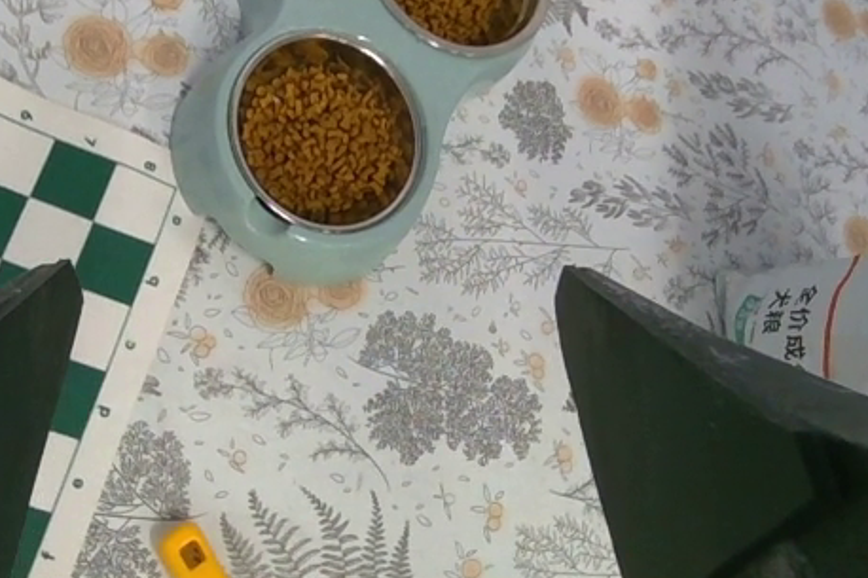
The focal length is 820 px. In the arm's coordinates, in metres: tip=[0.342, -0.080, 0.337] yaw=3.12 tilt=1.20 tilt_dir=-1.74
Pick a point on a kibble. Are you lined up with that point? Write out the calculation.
Kibble: at (325, 124)
Spot straight below the gripper: (116, 376)
Error right in the picture: about 0.105 m
Error up in the picture: about 0.144 m
Picture right, in the arm's axes = (cos(yaw), sin(yaw)) = (cos(3.12), sin(3.12)) = (-1.000, 0.022)
Picture up, in the arm's axes = (-sin(yaw), cos(yaw)) = (-0.022, -1.000)
Move = error right * picture right + error up * picture up = 0.105 * (-1.000, 0.022) + 0.144 * (-0.022, -1.000) = (-0.108, -0.142) m
New position = tip + move = (0.342, -0.080) + (-0.108, -0.142) = (0.234, -0.222) m
Distance to move = sqrt((-0.108)^2 + (-0.142)^2) = 0.178 m
Lined up (within 0.02 m)? 0.178 >= 0.02, so no
